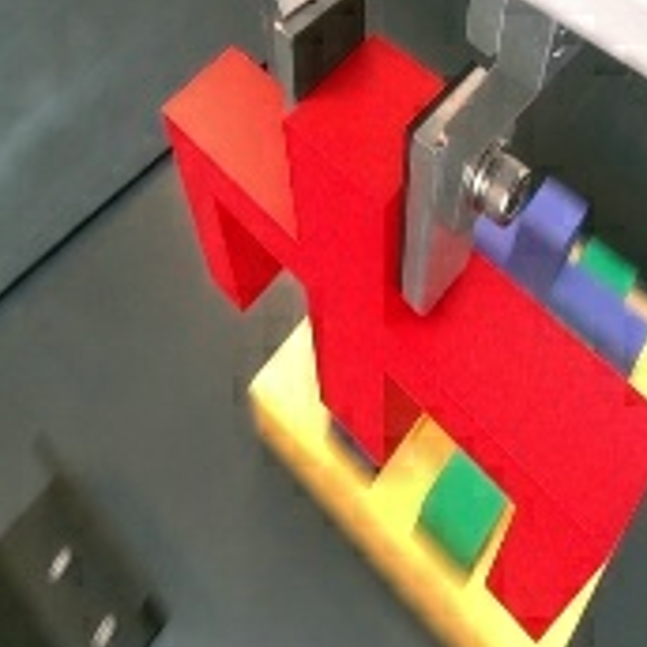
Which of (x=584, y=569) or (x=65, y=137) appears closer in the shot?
(x=584, y=569)

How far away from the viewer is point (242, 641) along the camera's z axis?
15.16 inches

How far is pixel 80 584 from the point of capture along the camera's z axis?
15.58 inches

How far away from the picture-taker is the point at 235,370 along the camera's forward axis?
47.3cm

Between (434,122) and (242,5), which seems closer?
(434,122)

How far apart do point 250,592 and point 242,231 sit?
0.841ft

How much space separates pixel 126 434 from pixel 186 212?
171 mm

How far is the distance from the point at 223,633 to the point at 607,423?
1.067ft

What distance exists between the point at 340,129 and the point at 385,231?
2.0cm

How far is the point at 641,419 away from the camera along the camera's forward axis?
122 millimetres

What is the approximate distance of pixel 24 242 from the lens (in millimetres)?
515

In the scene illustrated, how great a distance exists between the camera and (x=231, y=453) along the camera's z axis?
0.442m

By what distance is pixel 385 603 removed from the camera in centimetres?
39.2

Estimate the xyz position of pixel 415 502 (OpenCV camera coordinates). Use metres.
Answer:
(0.058, 0.084, 0.364)

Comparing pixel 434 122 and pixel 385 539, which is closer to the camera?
pixel 434 122

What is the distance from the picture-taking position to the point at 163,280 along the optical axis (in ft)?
1.683

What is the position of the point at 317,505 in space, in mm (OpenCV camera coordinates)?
(-4, 99, 423)

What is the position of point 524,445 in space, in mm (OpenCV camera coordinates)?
(43, 19, 123)

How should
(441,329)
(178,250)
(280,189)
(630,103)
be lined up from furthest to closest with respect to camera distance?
(178,250), (630,103), (280,189), (441,329)

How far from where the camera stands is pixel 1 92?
1.655 ft

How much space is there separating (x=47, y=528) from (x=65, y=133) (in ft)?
0.868

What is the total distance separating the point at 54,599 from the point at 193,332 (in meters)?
0.180

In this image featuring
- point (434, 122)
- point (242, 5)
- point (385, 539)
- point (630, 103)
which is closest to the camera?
point (434, 122)
